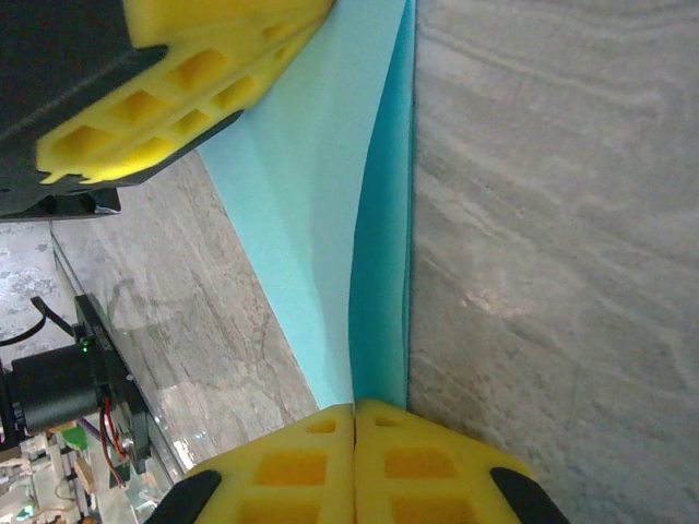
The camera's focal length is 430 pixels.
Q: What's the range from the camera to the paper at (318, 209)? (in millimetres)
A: 97
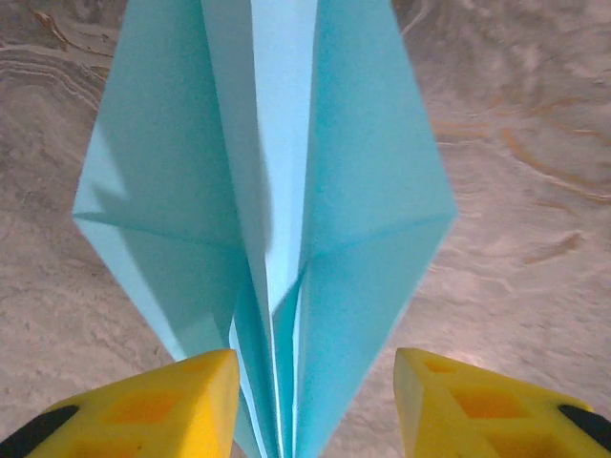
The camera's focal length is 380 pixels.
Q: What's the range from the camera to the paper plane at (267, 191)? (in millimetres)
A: 98
